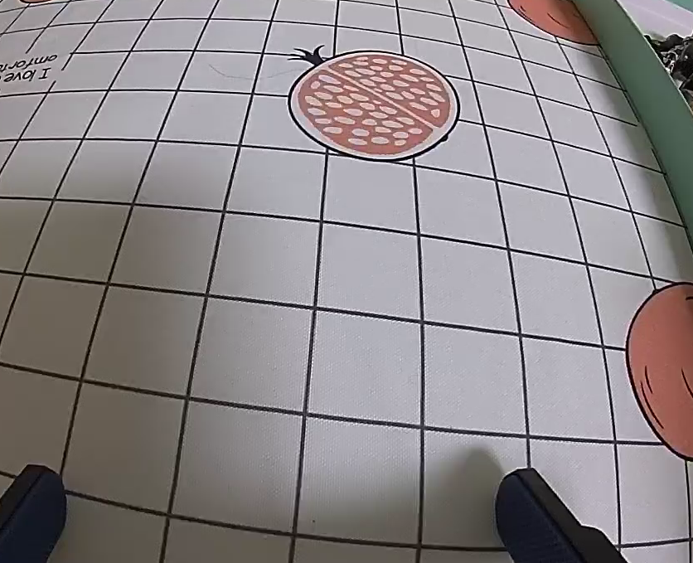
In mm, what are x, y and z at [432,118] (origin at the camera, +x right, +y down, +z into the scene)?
(33, -61, 183)

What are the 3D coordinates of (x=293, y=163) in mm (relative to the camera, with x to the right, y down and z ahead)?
(-16, -38, 163)

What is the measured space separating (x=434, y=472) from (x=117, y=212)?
4.64 inches

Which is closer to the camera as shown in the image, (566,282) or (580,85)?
(566,282)

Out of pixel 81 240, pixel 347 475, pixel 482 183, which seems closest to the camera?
pixel 347 475

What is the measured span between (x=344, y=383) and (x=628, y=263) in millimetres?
111

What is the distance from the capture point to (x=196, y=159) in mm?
160

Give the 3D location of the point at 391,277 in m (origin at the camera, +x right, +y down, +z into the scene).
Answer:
(0.013, -0.001, 0.143)

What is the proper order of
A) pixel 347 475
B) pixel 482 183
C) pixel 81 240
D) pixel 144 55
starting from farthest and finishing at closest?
pixel 144 55
pixel 482 183
pixel 81 240
pixel 347 475

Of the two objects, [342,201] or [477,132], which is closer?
[342,201]

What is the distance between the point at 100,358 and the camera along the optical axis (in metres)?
0.120

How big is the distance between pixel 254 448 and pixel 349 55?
0.162 metres

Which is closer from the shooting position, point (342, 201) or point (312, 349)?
point (312, 349)

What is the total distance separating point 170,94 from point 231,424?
128 mm

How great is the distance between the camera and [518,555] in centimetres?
9.6

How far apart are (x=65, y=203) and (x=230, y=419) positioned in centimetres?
9.1

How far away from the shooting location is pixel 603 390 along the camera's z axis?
0.435ft

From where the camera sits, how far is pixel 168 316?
0.423ft

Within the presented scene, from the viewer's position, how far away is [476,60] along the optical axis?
210 mm

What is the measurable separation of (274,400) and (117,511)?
0.047 m

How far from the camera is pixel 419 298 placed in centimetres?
14.1

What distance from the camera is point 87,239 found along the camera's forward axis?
13.9 centimetres

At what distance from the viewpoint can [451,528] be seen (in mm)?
109
